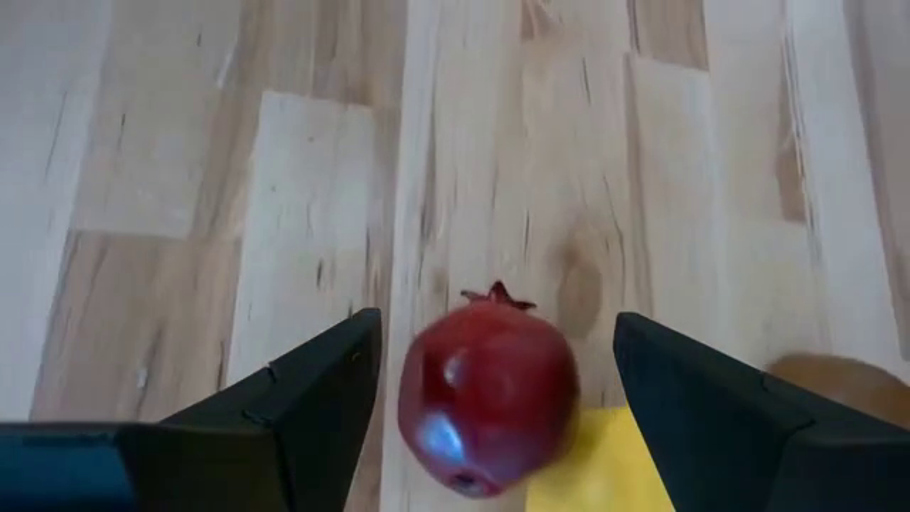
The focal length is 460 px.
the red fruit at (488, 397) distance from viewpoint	4.1 inches
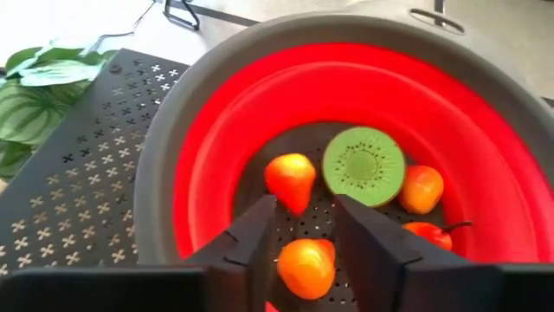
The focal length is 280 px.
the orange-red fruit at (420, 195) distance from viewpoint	6.4 inches
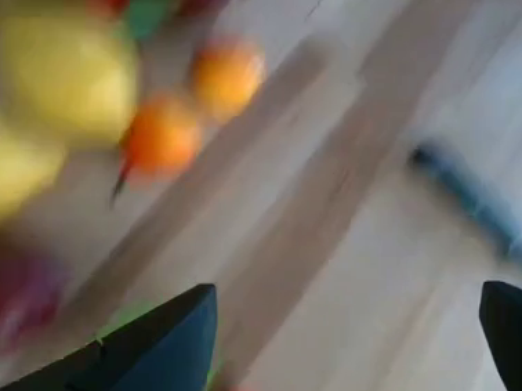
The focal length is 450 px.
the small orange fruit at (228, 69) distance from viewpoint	7.7 inches
